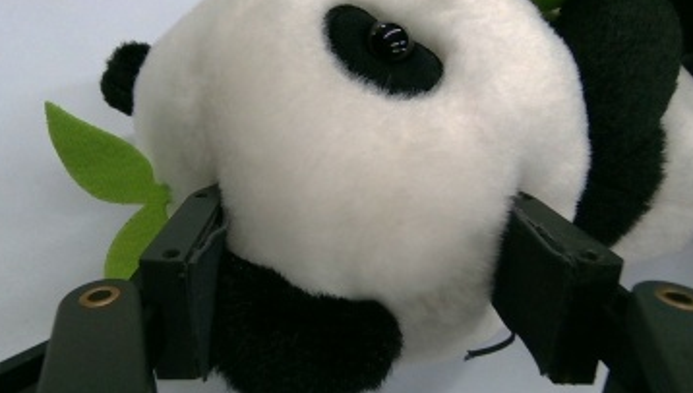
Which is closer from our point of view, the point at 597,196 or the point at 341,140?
the point at 341,140

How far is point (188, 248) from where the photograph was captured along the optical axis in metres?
0.069

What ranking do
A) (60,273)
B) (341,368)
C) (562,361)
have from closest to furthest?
(562,361) → (341,368) → (60,273)

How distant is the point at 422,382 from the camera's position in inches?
6.53

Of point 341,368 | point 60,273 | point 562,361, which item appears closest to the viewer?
point 562,361

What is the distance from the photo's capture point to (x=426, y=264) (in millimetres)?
83

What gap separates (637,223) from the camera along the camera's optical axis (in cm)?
14.4

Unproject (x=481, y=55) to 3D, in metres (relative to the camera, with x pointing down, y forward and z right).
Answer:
(-0.029, 0.089, 0.028)

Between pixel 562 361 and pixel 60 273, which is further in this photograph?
pixel 60 273

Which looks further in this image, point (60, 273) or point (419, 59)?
point (60, 273)

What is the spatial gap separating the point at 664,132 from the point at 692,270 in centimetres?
21.0

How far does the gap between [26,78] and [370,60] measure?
162 mm

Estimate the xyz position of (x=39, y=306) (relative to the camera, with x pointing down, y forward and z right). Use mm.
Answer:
(34, 124, -95)

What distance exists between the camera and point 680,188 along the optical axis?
148 mm

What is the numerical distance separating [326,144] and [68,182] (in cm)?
11.6

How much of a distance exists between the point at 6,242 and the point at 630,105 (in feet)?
0.663

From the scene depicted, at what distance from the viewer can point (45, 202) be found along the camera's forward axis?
14.2 centimetres

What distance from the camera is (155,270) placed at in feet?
0.215

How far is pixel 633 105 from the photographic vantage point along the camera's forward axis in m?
0.132

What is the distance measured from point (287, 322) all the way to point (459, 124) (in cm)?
5.3

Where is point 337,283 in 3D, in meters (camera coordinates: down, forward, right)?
(0.017, 0.084, -0.002)

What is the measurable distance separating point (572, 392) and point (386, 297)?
0.159 m

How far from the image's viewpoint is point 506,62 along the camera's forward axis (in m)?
0.089
